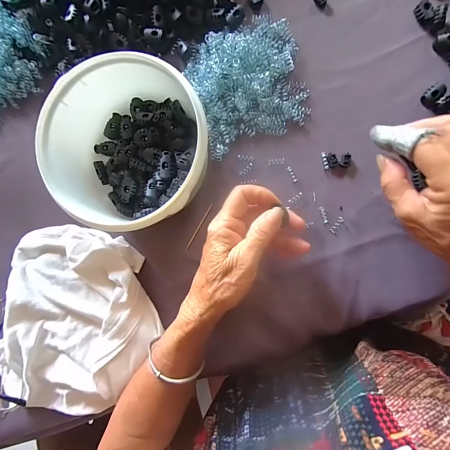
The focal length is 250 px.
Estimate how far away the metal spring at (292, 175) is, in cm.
28.4
